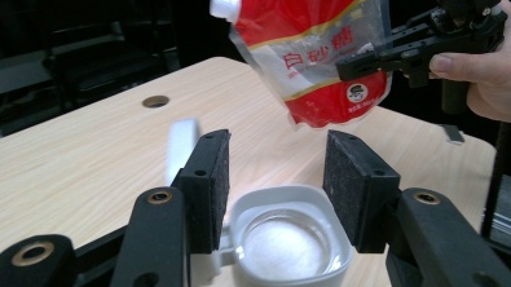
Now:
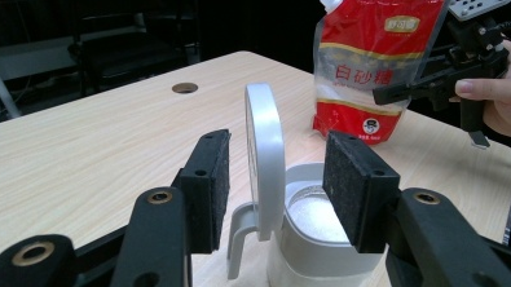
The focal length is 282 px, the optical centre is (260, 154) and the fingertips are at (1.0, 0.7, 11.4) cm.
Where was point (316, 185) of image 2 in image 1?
[275, 209]
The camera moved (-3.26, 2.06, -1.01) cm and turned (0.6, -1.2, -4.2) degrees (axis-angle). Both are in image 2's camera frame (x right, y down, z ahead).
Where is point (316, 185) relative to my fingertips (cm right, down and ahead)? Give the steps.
In image 1: (275, 209)
Lens distortion: small
Corrected for the turn = (275, 209) rotated by (-0.6, 1.2, 4.2) degrees = (277, 213)
Shift in x = 277 - 316 = -39 px
Pixels from centre = 277 - 260 = 17 px
Depth = (focal length * move right - pixels from centre * move ahead) / shift = (282 * (-3.26) - 17 * (-1.01)) / (-39) = (-919.32 - (-17.17)) / (-39) = -902.15 / (-39) = 23.1 cm
Right of the camera = (x - centre x) * depth / focal length = (316 - 260) * 23.1 / 282 = 4.6 cm
Down from the camera = (y - centre y) * depth / focal length = (185 - 154) * 23.1 / 282 = 2.5 cm
Offset = (right, down, depth) - fingertips = (4.6, 2.5, 23.1) - (1.0, 0.7, 11.4) = (3.6, 1.8, 11.7) cm
Between the fingers? no
